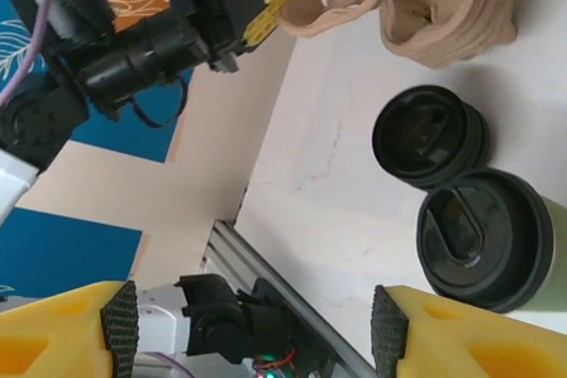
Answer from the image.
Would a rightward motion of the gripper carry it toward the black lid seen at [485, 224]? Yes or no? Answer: Yes.
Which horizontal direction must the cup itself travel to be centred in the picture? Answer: left
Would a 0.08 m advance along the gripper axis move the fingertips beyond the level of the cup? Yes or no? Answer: No.
